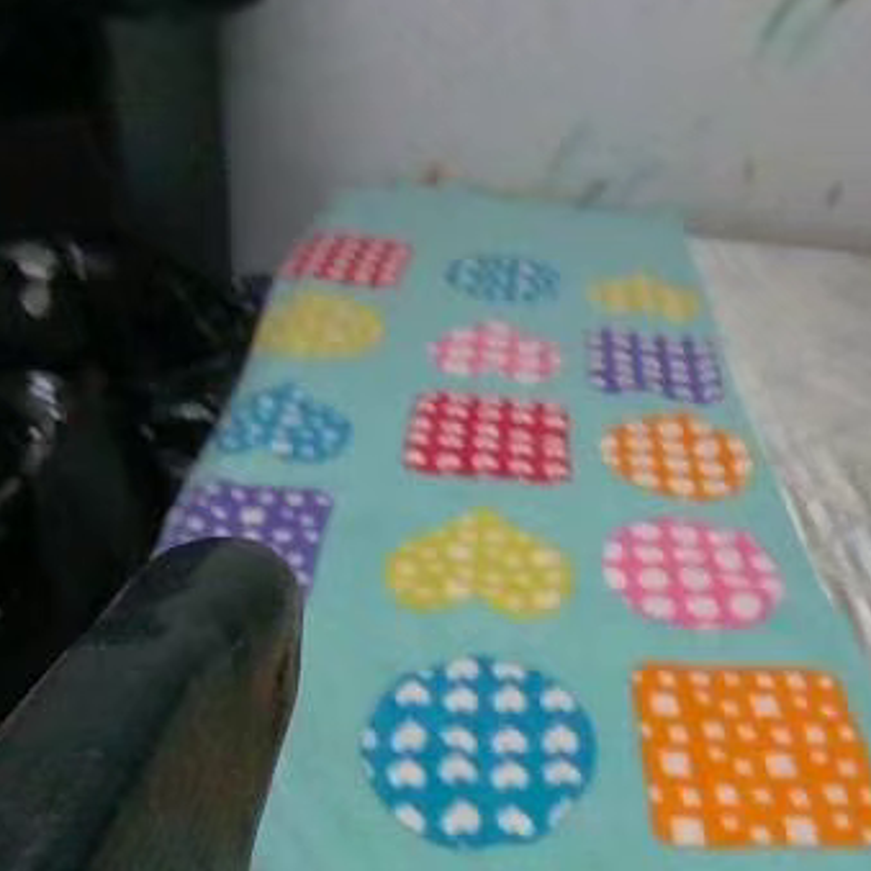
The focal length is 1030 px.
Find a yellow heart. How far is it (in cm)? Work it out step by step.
Position in the image: (484, 558)
Endpoints: (392, 555), (569, 569)
Size in pixels = √((569 - 392)² + (569 - 555)²) = 178 px
Actual size ≈ 12.1 cm
Distance = focal length × actual size / size in pixels = 1030 × 12.1 / 178 = 70.0 cm
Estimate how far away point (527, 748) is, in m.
0.57
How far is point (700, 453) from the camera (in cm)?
86.3
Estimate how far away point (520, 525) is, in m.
0.74
